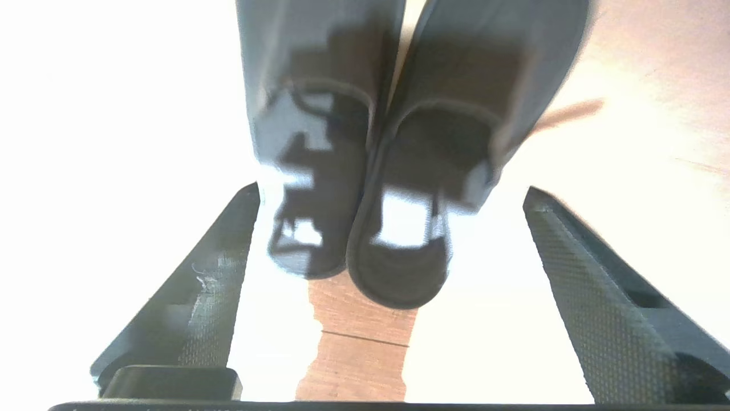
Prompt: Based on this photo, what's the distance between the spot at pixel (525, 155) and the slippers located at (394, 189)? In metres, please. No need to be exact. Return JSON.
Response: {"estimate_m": 0.10}

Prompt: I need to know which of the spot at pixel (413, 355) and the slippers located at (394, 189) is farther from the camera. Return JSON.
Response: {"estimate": "spot at pixel (413, 355)"}

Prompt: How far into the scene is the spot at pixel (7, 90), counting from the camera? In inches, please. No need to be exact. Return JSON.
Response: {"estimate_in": 9}

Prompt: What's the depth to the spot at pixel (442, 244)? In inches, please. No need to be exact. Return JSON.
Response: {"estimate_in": 10}

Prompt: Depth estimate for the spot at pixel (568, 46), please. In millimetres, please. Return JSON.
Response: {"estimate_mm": 251}

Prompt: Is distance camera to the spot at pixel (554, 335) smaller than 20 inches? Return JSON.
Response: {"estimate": true}

